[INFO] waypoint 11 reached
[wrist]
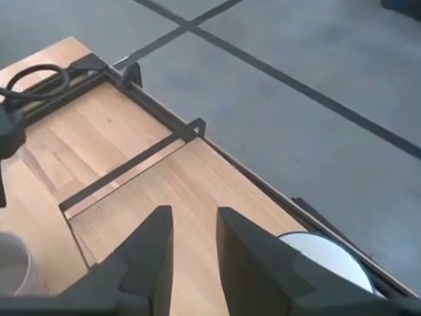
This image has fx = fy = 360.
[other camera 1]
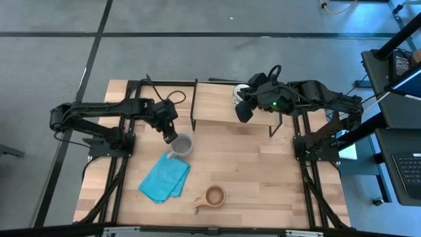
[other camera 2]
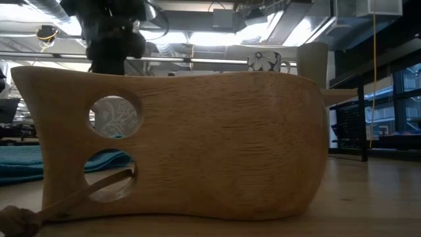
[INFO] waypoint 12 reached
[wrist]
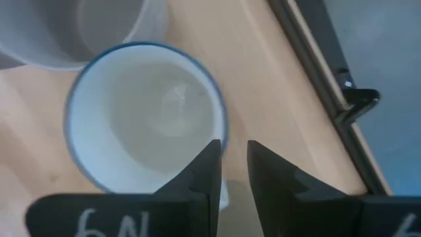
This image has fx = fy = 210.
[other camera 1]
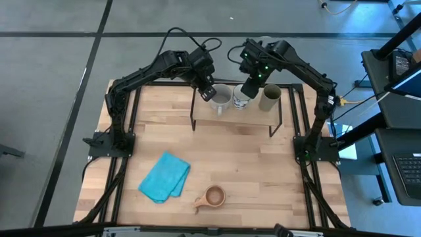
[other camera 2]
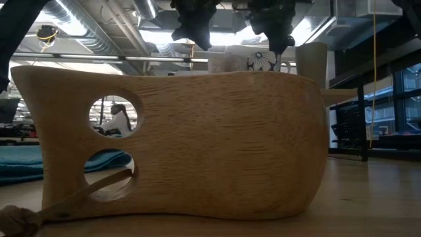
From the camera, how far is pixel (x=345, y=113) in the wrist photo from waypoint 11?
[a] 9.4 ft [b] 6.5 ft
b
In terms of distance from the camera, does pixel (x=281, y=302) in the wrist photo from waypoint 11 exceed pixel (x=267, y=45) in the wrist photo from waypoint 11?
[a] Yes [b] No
b
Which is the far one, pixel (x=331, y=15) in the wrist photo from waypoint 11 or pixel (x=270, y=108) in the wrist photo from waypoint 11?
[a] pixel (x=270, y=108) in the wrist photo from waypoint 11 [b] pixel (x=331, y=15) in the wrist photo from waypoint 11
b
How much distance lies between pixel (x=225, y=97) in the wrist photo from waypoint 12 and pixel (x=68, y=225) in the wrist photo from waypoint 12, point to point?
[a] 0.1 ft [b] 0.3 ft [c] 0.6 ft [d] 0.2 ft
c
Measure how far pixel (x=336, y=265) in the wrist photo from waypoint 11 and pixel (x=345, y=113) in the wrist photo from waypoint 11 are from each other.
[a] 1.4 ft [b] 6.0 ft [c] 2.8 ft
b
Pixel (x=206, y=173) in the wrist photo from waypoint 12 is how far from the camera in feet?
0.2 ft
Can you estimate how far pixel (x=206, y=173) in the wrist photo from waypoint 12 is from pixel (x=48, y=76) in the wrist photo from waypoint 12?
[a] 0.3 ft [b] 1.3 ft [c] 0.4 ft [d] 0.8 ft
b
